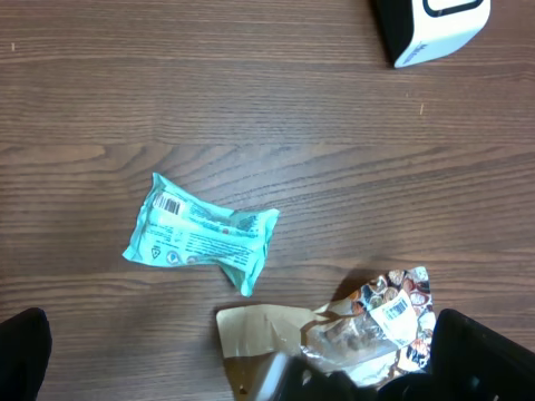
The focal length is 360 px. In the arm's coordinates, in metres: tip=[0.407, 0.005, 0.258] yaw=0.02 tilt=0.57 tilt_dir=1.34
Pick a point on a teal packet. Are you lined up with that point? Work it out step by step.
Teal packet: pixel (191, 232)
Going straight down, the gripper lands at: (192, 263)
Offset right in the picture ≈ -0.002 m
Offset up in the picture ≈ 0.028 m
Picture right, in the arm's axes = (cos(yaw), sin(yaw)) = (cos(0.02), sin(0.02)) = (1.000, 0.020)
Picture up, in the arm's axes = (-sin(yaw), cos(yaw)) = (-0.020, 1.000)
Move = offset right × picture right + offset up × picture up = -0.002 × (1.000, 0.020) + 0.028 × (-0.020, 1.000) = (-0.003, 0.028) m
New position = tip + move = (0.407, 0.005) + (-0.003, 0.028) = (0.404, 0.033) m
Length of the move = √((-0.003)² + 0.028²) = 0.028 m
Lined up (within 0.02 m)? 0.028 ≥ 0.02, so no
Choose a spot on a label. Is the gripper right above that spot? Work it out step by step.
Label: pixel (394, 315)
Going straight down, the gripper lands at: (192, 263)
Offset right in the picture ≈ 0.174 m
Offset up in the picture ≈ -0.042 m
Picture right, in the arm's axes = (cos(yaw), sin(yaw)) = (cos(0.02), sin(0.02)) = (1.000, 0.020)
Picture up, in the arm's axes = (-sin(yaw), cos(yaw)) = (-0.020, 1.000)
Move = offset right × picture right + offset up × picture up = 0.174 × (1.000, 0.020) + (-0.042) × (-0.020, 1.000) = (0.175, -0.039) m
New position = tip + move = (0.407, 0.005) + (0.175, -0.039) = (0.582, -0.034) m
Length of the move = √(0.175² + (-0.039)²) = 0.179 m
Lined up (within 0.02 m)? 0.179 ≥ 0.02, so no
